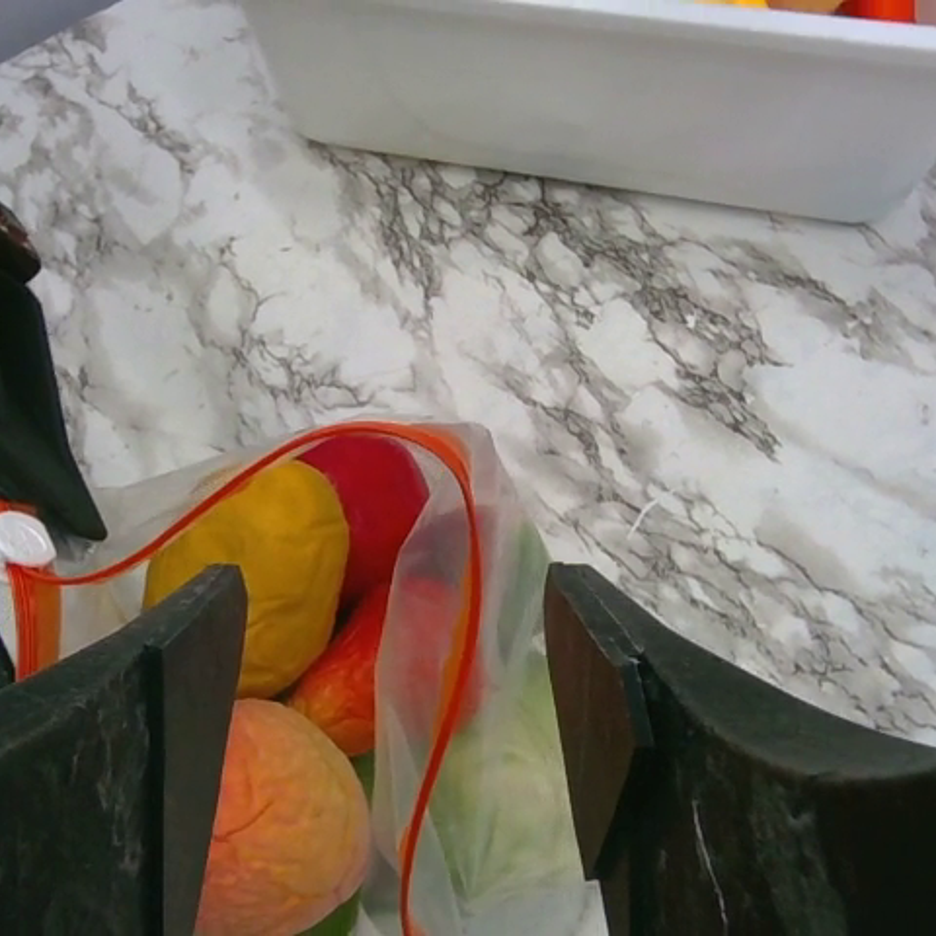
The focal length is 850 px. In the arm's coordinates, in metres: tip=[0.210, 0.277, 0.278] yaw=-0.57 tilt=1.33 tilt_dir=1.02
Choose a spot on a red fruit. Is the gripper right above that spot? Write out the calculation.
Red fruit: pixel (385, 506)
Going straight down, the gripper lands at: (457, 764)
Offset right in the image ≈ -0.015 m
Offset up in the image ≈ 0.060 m
Image right, in the arm's axes = (cos(yaw), sin(yaw)) = (cos(-0.57), sin(-0.57)) = (0.842, -0.540)
Image up, in the arm's axes = (-sin(yaw), cos(yaw)) = (0.540, 0.842)
Move = offset right * image right + offset up * image up = -0.015 * (0.842, -0.540) + 0.060 * (0.540, 0.842) = (0.020, 0.059) m
Goal = tip + move = (0.210, 0.277) + (0.020, 0.059) = (0.230, 0.336) m
Distance to move = sqrt(0.020^2 + 0.059^2) = 0.062 m
Lined up (within 0.02 m)? 0.062 >= 0.02, so no
